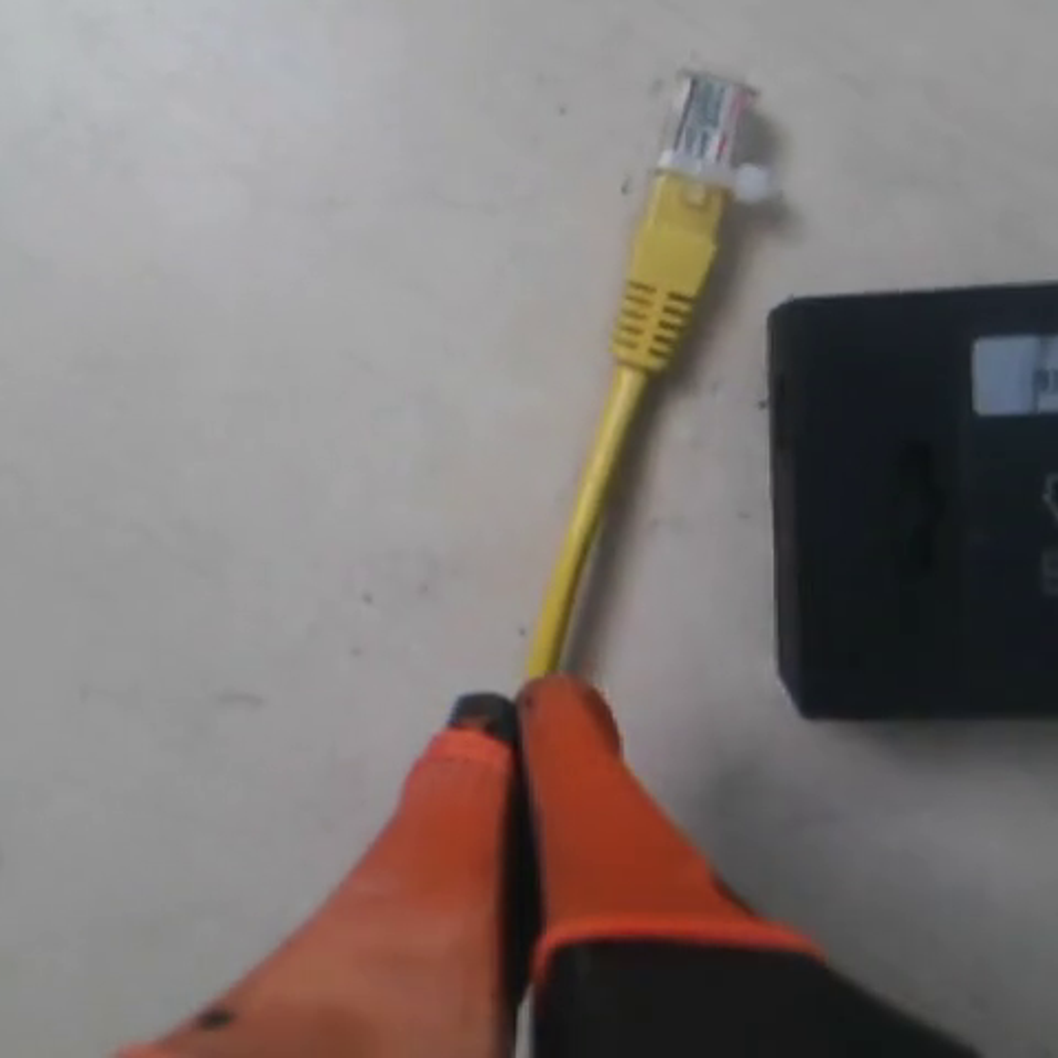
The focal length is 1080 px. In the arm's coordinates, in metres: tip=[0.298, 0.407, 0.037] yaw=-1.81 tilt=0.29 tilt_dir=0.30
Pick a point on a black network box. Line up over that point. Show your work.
Black network box: pixel (997, 532)
Spot straight below the gripper: (555, 685)
Gap right in the image ~ 0.055 m
Gap up in the image ~ 0.028 m
Image right, in the arm's axes = (cos(yaw), sin(yaw)) = (cos(-1.81), sin(-1.81)) = (-0.237, -0.972)
Image up, in the arm's axes = (-sin(yaw), cos(yaw)) = (0.972, -0.237)
Move = gap right * image right + gap up * image up = 0.055 * (-0.237, -0.972) + 0.028 * (0.972, -0.237) = (0.014, -0.060) m
Target = tip + move = (0.298, 0.407) + (0.014, -0.060) = (0.312, 0.347) m
Distance to move = sqrt(0.014**2 + (-0.060)**2) = 0.062 m
Lined up before the move (within 0.02 m)? 0.062 >= 0.02, so no
